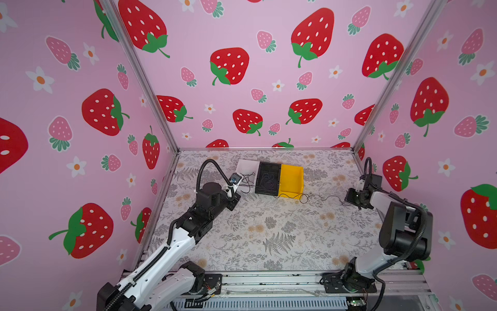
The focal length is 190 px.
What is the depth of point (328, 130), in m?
1.157
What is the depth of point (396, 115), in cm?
91.7
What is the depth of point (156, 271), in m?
0.441
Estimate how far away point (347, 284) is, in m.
0.710
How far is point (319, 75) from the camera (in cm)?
92.1
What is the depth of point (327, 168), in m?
1.142
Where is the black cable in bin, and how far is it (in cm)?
(265, 182), 106.3 cm
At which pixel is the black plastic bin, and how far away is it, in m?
(268, 174), 1.067 m
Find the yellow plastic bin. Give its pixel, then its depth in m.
(291, 186), 1.044 m
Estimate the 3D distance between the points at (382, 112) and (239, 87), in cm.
78.1
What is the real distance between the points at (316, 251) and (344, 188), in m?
0.400
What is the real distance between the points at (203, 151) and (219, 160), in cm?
13.4
